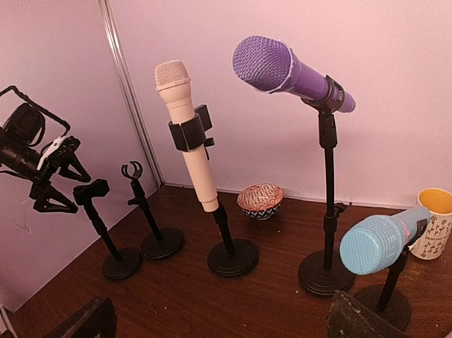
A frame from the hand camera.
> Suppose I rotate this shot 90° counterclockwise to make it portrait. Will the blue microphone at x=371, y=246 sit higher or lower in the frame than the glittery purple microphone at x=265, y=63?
Higher
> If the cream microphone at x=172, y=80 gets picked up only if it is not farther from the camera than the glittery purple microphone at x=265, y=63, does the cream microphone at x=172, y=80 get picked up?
No
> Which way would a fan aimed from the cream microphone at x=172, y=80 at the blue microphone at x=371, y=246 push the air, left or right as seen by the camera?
Right
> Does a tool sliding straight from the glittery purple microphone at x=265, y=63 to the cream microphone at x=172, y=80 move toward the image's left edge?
Yes
